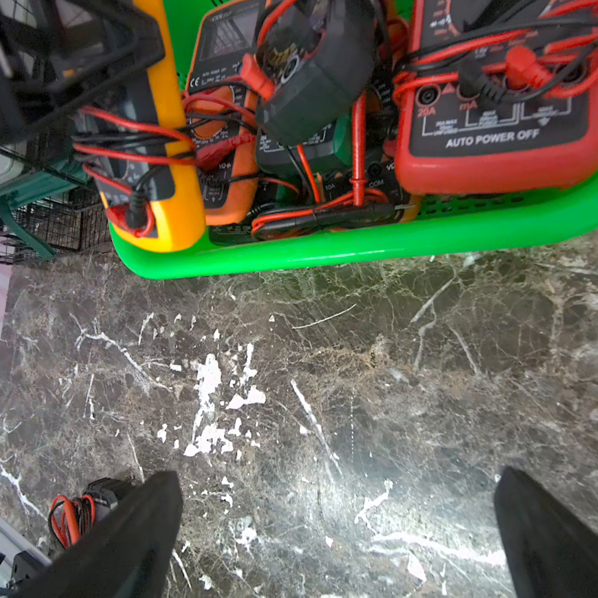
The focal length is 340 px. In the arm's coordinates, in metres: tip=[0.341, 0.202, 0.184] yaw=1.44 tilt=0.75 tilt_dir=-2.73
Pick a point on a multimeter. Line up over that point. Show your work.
Multimeter: pixel (534, 144)
Where the gripper would land: (438, 409)
Error right in the picture ≈ 0.061 m
Error up in the picture ≈ 0.116 m
Picture right, in the arm's axes = (cos(yaw), sin(yaw)) = (cos(1.44), sin(1.44)) = (0.130, 0.991)
Picture up, in the arm's axes = (-sin(yaw), cos(yaw)) = (-0.991, 0.130)
Move = error right * picture right + error up * picture up = 0.061 * (0.130, 0.991) + 0.116 * (-0.991, 0.130) = (-0.107, 0.076) m
Goal = tip + move = (0.341, 0.202) + (-0.107, 0.076) = (0.234, 0.278) m
Length of the move = sqrt((-0.107)^2 + 0.076^2) = 0.131 m
Lined up already (within 0.02 m)? 0.131 >= 0.02, so no
